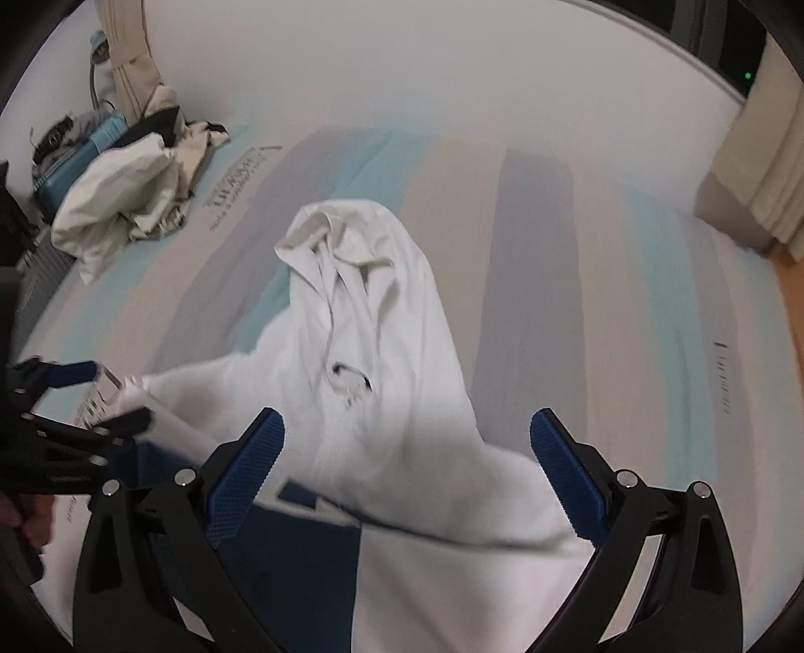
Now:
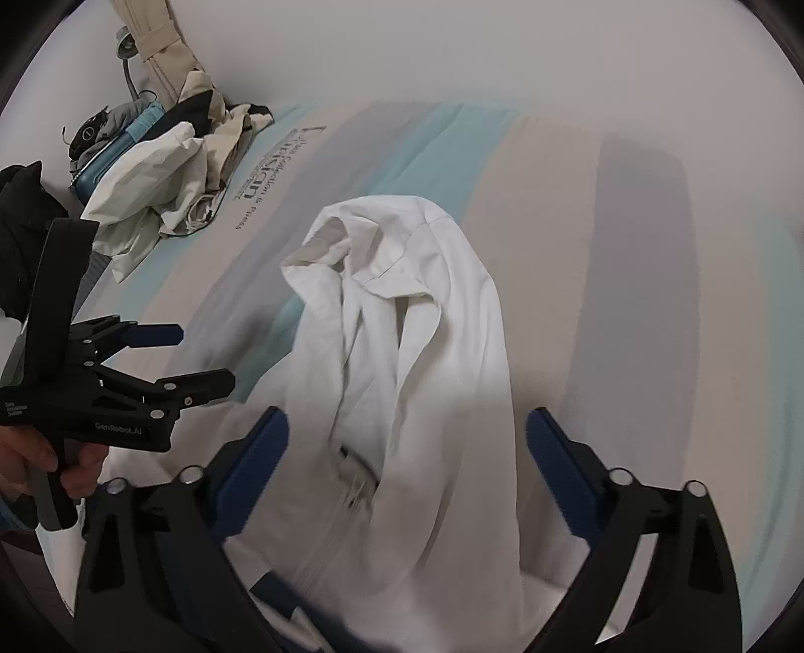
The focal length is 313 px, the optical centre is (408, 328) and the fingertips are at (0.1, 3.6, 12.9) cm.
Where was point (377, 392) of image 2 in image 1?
[357, 323]
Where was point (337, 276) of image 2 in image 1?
[315, 255]
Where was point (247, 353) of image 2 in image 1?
[242, 319]
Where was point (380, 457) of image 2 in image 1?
[365, 365]
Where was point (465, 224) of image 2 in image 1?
[399, 220]
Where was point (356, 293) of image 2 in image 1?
[333, 263]
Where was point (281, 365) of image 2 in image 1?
[282, 316]
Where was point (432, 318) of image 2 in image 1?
[389, 275]
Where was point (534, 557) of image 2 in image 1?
[488, 430]
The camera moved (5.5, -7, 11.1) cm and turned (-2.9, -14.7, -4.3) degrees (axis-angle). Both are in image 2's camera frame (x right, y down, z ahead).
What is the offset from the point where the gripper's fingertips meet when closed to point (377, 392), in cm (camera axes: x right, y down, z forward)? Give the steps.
In image 1: (357, 323)
Lens distortion: small
With the camera's turn undone = (357, 323) rotated by (2.9, 14.7, 4.3) degrees = (439, 306)
Shift in y = 306 − 392 = -86 px
Pixels from centre = 306 − 328 = -22 px
Depth = (focal length × move down − pixels from centre × move ahead) / shift = (313 × (-7) − (-22) × 11.1) / (-86) = (-2191 − (-244.2)) / (-86) = -1946.8 / (-86) = 22.6 cm
Right of the camera = (x − centre x) × depth / focal length = (377 − 408) × 22.6 / 313 = -2.2 cm
Down from the camera = (y − centre y) × depth / focal length = (392 − 328) × 22.6 / 313 = 4.6 cm
Offset = (right, down, depth) − fingertips = (-2.2, 4.6, 22.6) − (0.1, 3.6, 12.9) = (-2.3, 1.0, 9.7) cm
Between the fingers? no
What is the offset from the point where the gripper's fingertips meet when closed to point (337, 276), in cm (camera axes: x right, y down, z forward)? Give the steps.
In image 1: (315, 255)
Lens distortion: small
With the camera's turn undone = (315, 255) rotated by (2.9, 14.7, 4.3) degrees = (403, 238)
Shift in x = 403 − 337 = 66 px
Pixels from centre = 403 − 408 = -5 px
Depth = (focal length × move right − pixels from centre × move ahead) / shift = (313 × 5.5 − (-5) × 11.1) / 66 = (1721.5 − (-55.5)) / 66 = 1777 / 66 = 26.9 cm
Right of the camera ≈ -6.3 cm
Down from the camera ≈ -4.7 cm
Offset = (right, down, depth) − fingertips = (-6.3, -4.7, 26.9) − (0.1, 3.6, 12.9) = (-6.4, -8.3, 14.0) cm
Between the fingers? no
